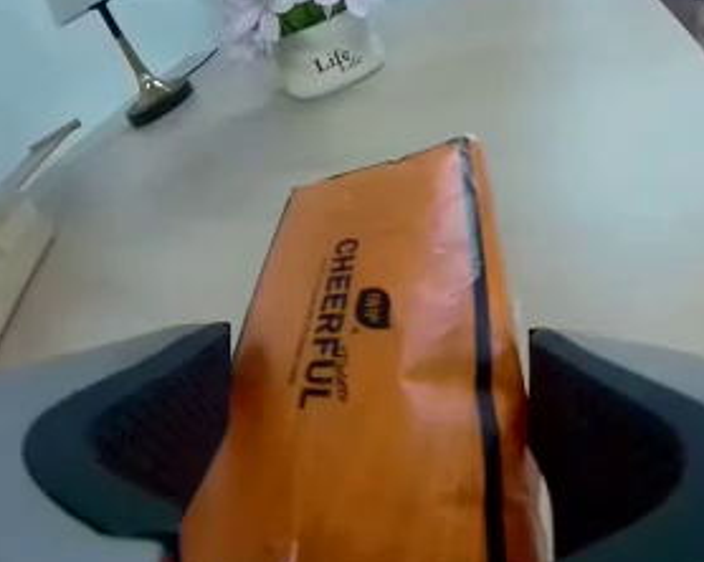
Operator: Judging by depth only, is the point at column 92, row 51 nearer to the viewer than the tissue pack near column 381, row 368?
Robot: No
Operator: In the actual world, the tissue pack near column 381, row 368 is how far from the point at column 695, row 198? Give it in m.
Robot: Around 0.184 m
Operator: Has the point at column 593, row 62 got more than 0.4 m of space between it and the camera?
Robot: No
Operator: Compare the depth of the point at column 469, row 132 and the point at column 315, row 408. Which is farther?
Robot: The point at column 469, row 132
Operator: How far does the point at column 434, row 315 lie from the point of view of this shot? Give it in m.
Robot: Around 0.098 m
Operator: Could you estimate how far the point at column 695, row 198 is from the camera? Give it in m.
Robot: Around 0.155 m
